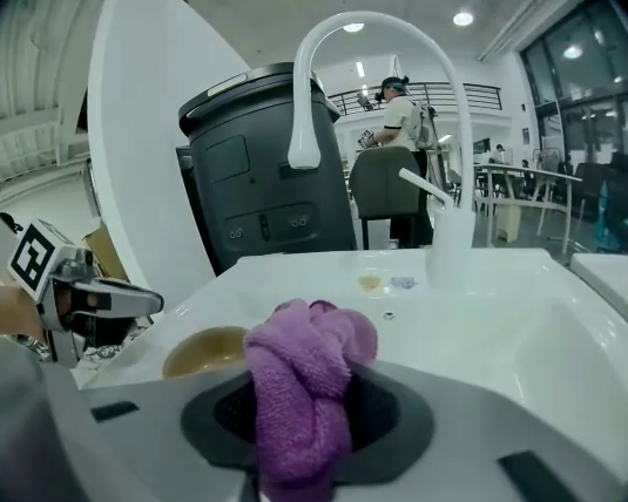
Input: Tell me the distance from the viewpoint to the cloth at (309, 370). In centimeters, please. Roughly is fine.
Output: 6 centimeters.
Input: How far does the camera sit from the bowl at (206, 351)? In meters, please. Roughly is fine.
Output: 0.18 meters.
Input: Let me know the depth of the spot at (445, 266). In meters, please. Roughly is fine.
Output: 0.21 meters.
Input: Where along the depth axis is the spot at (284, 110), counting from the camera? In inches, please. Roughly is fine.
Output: 18 inches.
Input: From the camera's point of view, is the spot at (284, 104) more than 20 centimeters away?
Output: Yes.
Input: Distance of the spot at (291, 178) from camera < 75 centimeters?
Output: Yes.
